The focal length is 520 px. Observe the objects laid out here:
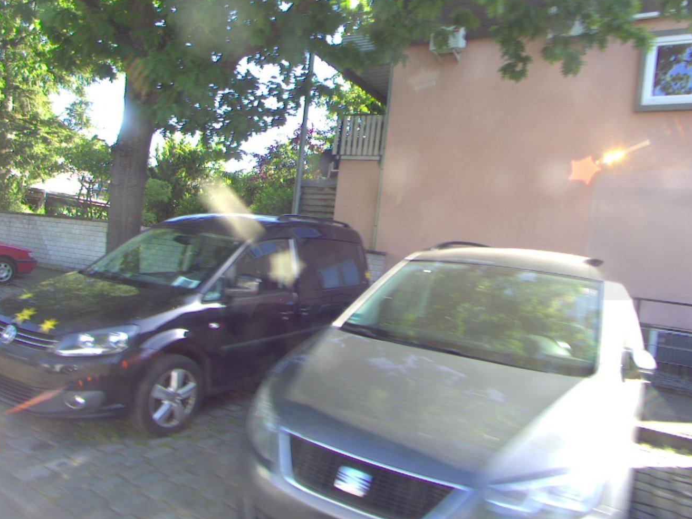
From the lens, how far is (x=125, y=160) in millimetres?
7810

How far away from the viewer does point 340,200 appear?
13.4m

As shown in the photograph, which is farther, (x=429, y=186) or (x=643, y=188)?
(x=429, y=186)

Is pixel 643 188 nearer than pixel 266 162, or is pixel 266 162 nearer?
pixel 643 188

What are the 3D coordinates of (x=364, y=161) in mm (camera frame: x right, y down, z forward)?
(471, -2372, 13129)

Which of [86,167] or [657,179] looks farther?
[86,167]

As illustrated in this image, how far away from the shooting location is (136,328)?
3740mm

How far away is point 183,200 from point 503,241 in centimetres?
2259

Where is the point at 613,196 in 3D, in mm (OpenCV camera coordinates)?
(5195, -1176, 10137)

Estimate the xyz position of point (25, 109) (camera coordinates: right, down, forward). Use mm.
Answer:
(-11406, -5129, 18654)

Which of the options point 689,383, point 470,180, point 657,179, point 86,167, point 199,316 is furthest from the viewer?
point 86,167

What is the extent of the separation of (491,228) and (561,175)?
172 centimetres

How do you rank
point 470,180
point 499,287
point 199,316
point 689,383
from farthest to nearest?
point 470,180, point 689,383, point 199,316, point 499,287

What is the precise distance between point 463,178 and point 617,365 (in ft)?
30.4

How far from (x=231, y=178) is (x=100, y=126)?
12.0 metres

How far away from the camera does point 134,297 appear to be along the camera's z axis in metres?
4.18

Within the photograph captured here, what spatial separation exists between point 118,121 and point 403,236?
667 cm

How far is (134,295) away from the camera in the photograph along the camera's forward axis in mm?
4166

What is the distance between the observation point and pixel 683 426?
212 inches

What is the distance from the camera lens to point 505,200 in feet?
36.6

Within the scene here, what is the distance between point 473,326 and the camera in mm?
4011

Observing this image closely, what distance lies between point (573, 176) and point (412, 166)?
351cm

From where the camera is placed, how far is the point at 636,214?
10104 millimetres
